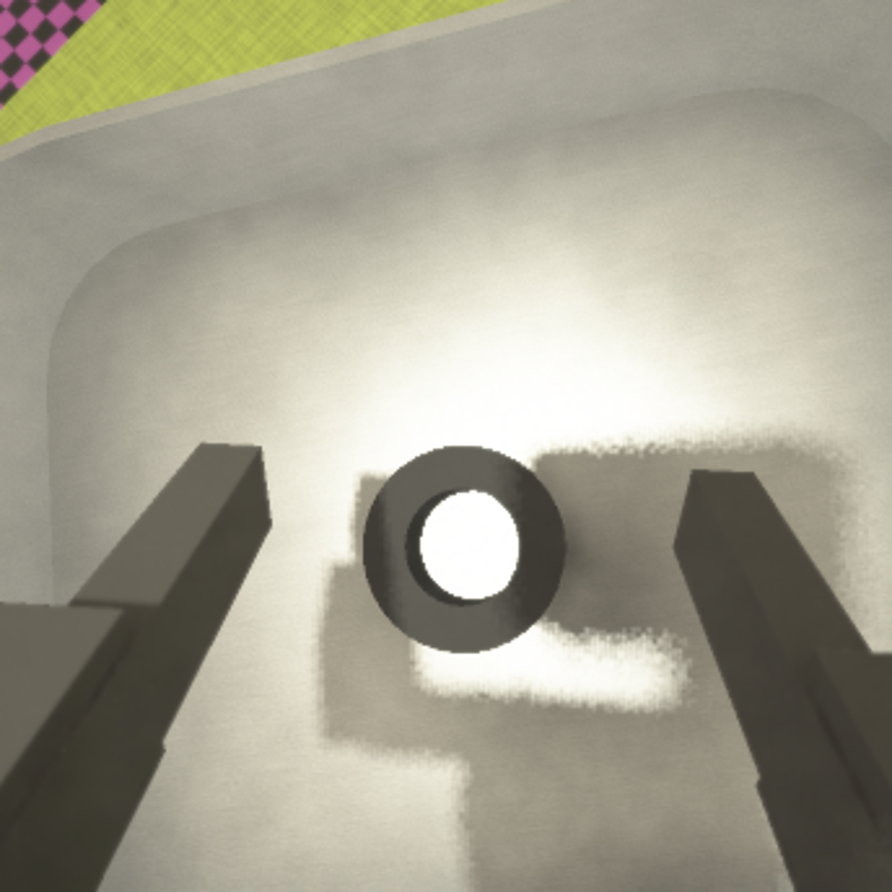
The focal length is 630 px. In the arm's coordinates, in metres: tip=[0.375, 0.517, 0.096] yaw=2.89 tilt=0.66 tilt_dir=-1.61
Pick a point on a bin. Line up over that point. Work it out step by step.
Bin: pixel (618, 333)
Where the gripper would land, going straight down: (507, 505)
Offset right in the picture ≈ 0.030 m
Offset up in the picture ≈ 0.055 m
Picture right, in the arm's axes = (cos(yaw), sin(yaw)) = (cos(2.89), sin(2.89)) = (-0.969, 0.249)
Picture up, in the arm's axes = (-sin(yaw), cos(yaw)) = (-0.249, -0.969)
Move = offset right × picture right + offset up × picture up = 0.030 × (-0.969, 0.249) + 0.055 × (-0.249, -0.969) = (-0.043, -0.046) m
Goal = tip + move = (0.375, 0.517) + (-0.043, -0.046) = (0.332, 0.471) m
Distance to move = √((-0.043)² + (-0.046)²) = 0.063 m
Lined up already (within 0.02 m)? 0.063 ≥ 0.02, so no
